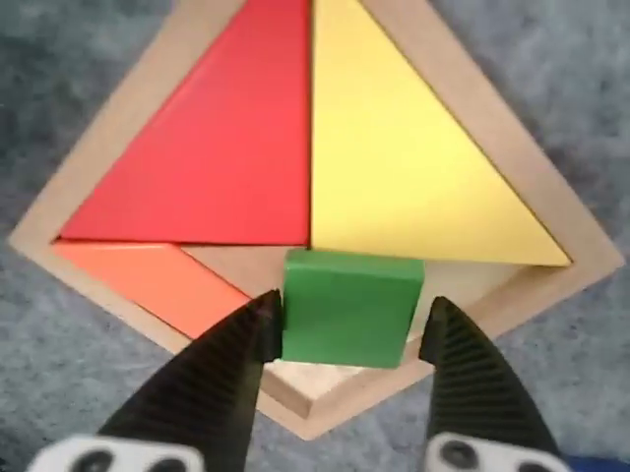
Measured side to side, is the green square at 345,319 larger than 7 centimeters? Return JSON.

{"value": false}

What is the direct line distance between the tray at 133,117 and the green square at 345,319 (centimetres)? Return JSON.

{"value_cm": 7.6}

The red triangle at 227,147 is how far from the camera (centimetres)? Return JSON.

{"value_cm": 11.0}

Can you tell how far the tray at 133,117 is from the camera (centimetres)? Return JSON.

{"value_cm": 10.9}

